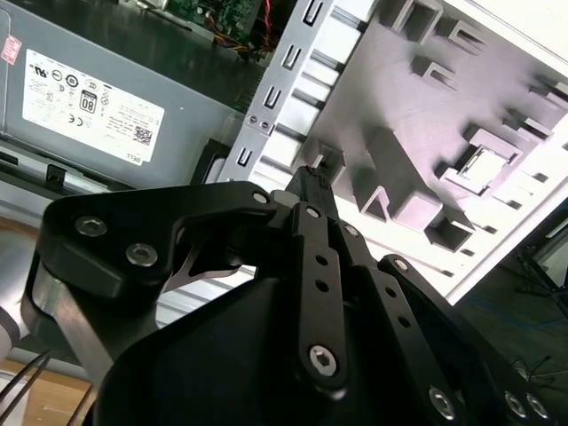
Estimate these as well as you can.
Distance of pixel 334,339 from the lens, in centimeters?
Approx. 6.9 cm
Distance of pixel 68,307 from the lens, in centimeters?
Approx. 7.3 cm
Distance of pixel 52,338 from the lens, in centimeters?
Approx. 8.3 cm
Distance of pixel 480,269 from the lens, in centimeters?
Approx. 46.4 cm
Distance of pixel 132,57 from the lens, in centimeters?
Approx. 19.5 cm
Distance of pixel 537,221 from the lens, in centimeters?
Approx. 42.0 cm
